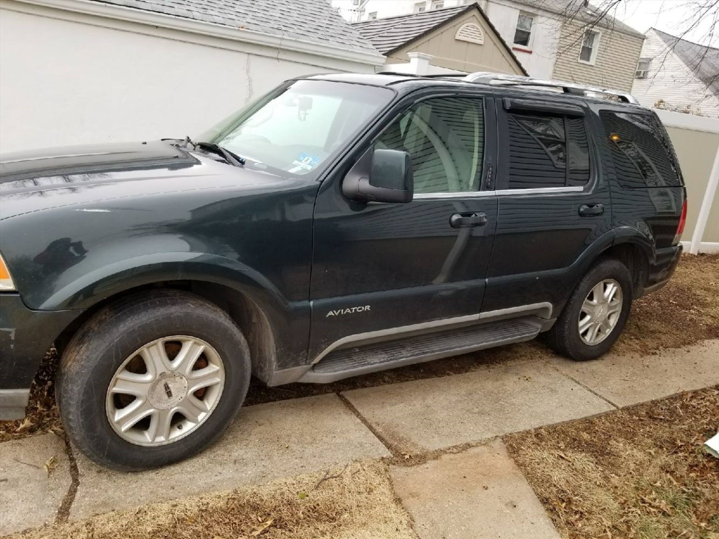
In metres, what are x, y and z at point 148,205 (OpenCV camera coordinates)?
(-0.93, -0.28, 2.58)

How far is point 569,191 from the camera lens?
4.14m

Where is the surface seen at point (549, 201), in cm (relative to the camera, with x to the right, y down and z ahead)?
(130, -46, 400)

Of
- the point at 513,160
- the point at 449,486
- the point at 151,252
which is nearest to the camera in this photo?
the point at 151,252

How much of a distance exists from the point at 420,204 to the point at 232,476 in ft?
5.80

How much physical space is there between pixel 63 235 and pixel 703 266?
29.8 feet

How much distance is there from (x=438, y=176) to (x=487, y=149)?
434 millimetres

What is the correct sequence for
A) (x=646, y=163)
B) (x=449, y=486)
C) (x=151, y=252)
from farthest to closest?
(x=646, y=163) → (x=449, y=486) → (x=151, y=252)

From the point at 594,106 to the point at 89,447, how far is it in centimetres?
403

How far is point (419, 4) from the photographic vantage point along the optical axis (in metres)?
23.4

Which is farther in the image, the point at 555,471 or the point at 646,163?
the point at 646,163

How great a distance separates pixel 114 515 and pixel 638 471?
108 inches

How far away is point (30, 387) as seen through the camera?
8.24 ft

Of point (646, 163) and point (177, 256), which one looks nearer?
point (177, 256)

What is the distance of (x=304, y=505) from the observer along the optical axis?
269 cm

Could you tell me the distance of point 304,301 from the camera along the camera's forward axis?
3057mm

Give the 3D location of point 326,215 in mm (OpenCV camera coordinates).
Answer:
(-169, -279, 3014)

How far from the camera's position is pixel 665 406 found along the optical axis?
13.8ft

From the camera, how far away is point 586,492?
3078 millimetres

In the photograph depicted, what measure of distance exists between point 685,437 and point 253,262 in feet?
9.76

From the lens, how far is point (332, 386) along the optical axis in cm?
391

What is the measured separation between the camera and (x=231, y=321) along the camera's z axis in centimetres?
290

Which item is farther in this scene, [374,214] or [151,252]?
[374,214]
